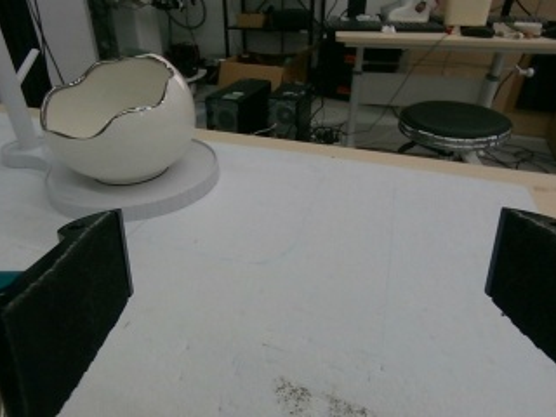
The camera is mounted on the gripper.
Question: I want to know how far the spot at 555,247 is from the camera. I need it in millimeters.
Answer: Roughly 76 mm.

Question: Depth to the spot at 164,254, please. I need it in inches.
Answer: Roughly 11 in.

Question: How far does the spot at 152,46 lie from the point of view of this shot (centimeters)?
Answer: Roughly 290 cm.

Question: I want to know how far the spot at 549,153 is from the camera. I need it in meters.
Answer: Roughly 1.96 m.

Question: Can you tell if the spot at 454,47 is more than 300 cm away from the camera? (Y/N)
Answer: N.

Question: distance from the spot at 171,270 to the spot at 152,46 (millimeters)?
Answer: Roughly 3075 mm.

